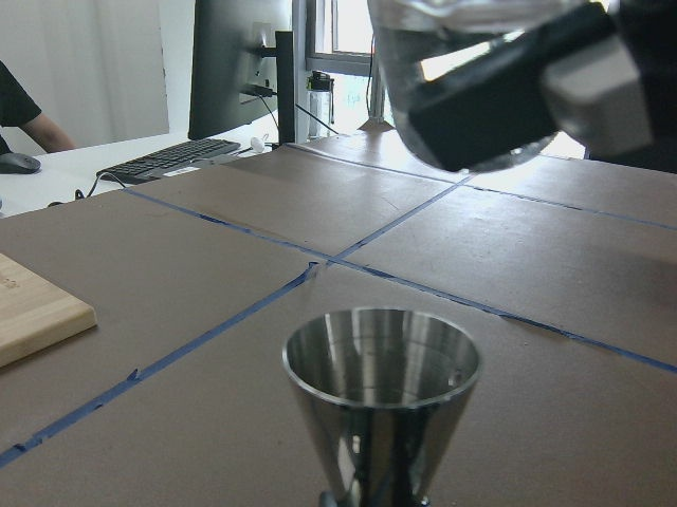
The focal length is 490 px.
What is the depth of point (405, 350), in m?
0.143
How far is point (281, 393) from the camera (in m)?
0.356
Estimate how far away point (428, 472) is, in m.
0.121
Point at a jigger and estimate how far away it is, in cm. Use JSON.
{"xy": [384, 377], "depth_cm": 14.5}
